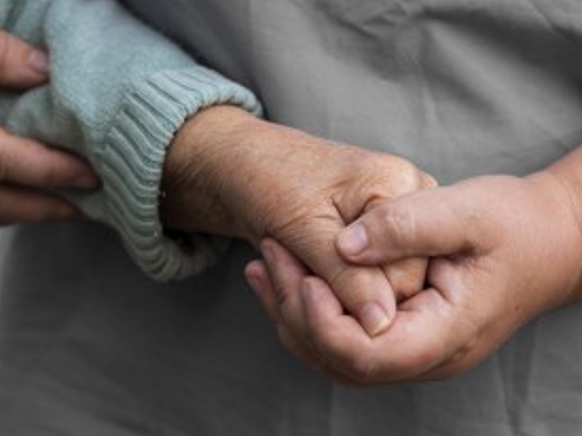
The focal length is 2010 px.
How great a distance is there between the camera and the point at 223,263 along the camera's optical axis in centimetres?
149

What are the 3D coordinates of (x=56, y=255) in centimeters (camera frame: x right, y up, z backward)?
(-19, -3, -159)

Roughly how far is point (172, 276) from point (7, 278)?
23 centimetres

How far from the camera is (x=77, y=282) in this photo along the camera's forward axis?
1.57 meters

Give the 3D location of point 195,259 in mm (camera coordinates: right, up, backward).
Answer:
(-68, -30, -1447)

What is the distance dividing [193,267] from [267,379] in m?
0.11

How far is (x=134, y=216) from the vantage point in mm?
1410

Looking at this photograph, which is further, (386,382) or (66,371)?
(66,371)

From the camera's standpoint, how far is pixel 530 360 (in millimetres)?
1459

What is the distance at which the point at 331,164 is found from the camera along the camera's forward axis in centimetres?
132

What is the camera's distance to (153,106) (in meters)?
1.38

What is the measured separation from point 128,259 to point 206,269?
0.26 ft

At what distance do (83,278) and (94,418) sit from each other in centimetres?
11

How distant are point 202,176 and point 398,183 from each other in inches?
5.9

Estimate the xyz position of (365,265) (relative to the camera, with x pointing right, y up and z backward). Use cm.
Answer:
(5, -3, -128)

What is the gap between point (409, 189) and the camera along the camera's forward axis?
4.26 feet

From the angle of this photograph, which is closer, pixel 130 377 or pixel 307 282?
pixel 307 282

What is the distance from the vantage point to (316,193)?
1.31 meters

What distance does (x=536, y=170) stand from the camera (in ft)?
4.65

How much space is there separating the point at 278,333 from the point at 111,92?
21cm
